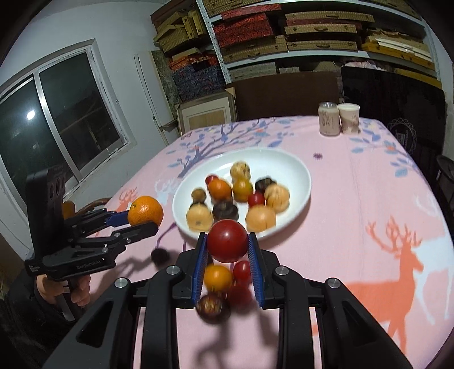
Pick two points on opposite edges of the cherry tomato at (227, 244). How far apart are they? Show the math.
True span: about 3.0 cm
Opposite edges: (225, 219), (229, 262)
Span in pixels = sqrt((229 - 225)^2 + (262 - 219)^2) = 43 px
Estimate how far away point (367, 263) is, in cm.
15.7
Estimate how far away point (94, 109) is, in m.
1.028
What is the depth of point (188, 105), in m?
1.496
